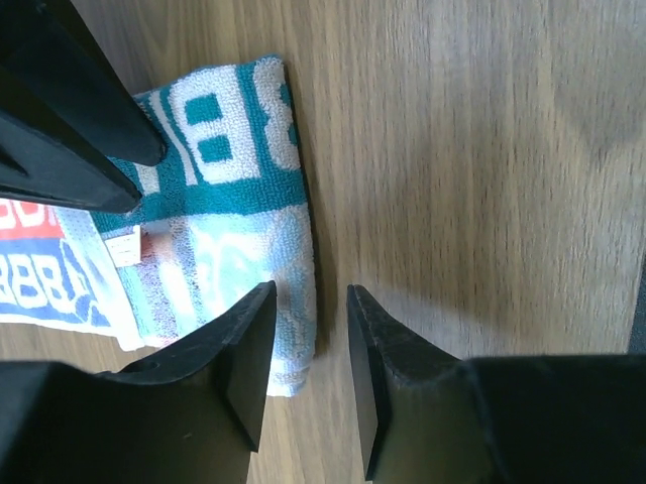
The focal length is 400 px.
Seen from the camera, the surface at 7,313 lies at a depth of 32.0 centimetres.
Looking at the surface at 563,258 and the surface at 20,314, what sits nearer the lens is the surface at 563,258.
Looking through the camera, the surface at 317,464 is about 20.6 centimetres away.
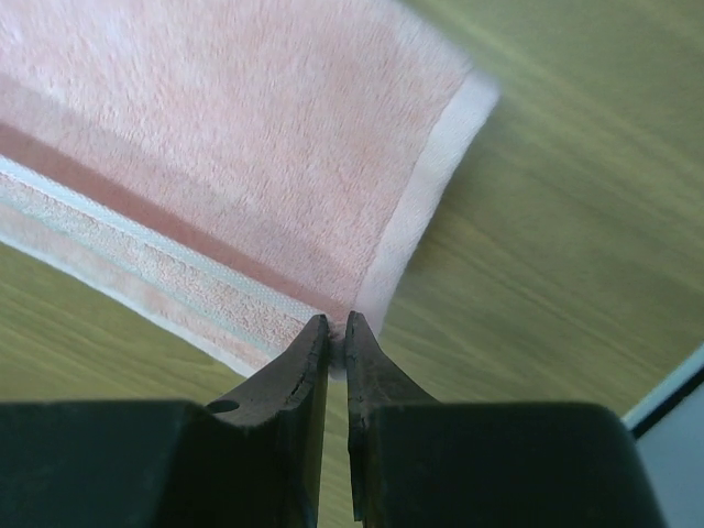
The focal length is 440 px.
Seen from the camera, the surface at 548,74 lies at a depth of 16.5 centimetres.
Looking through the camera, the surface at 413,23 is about 16.2 centimetres away.
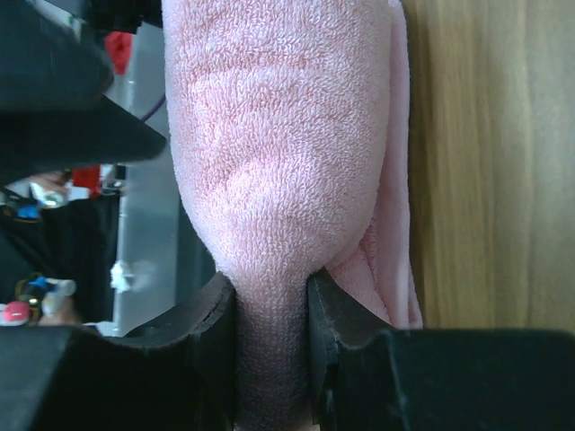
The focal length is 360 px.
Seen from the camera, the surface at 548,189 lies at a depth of 10.1 centimetres.
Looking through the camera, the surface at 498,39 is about 11.3 centimetres away.
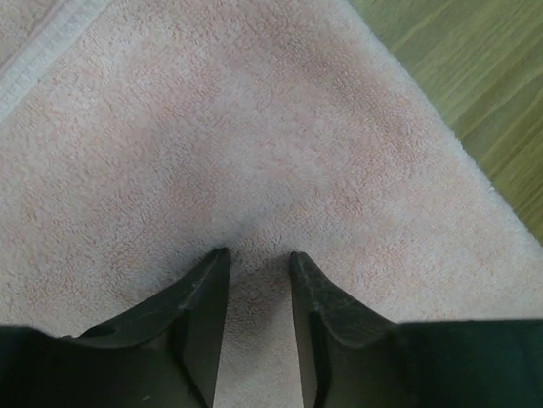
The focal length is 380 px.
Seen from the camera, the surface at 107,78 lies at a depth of 12.3 centimetres.
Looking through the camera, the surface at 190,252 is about 13.9 centimetres away.
